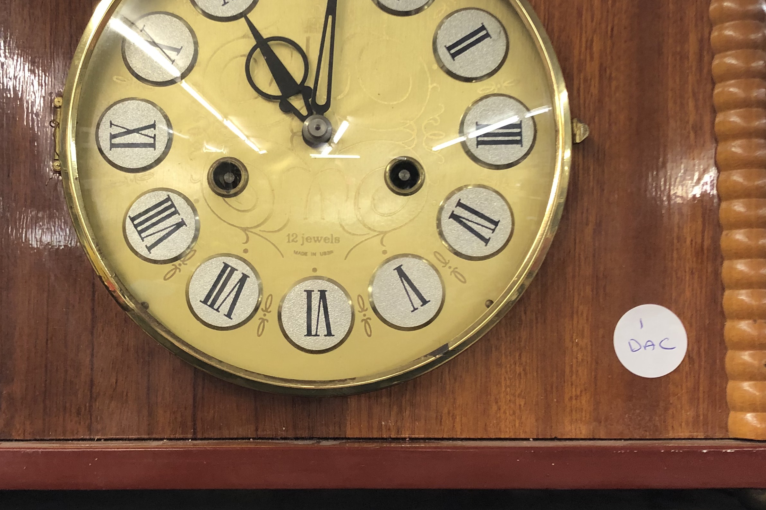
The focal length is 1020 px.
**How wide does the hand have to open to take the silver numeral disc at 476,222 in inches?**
roughly 1.1 inches

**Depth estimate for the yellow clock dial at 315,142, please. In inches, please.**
Its depth is about 14.5 inches.

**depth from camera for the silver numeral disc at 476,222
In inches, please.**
I'd say 14.3 inches.

